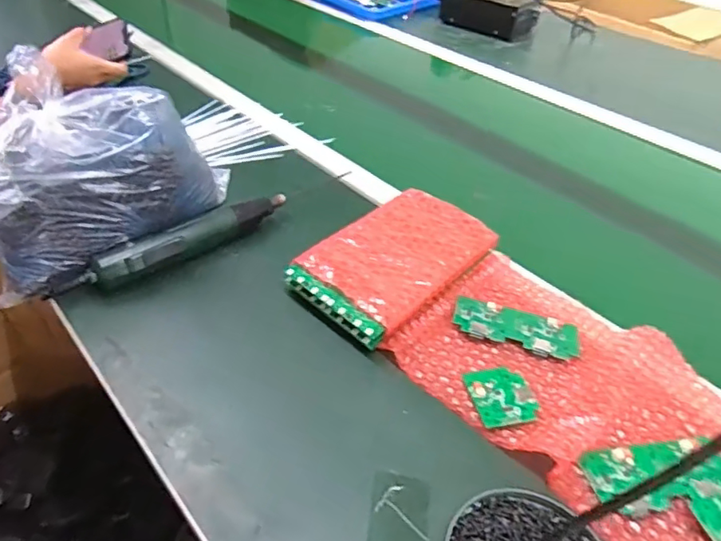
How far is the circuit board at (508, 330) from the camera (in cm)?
56.8
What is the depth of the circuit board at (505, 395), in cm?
50.9
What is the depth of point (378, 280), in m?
0.610
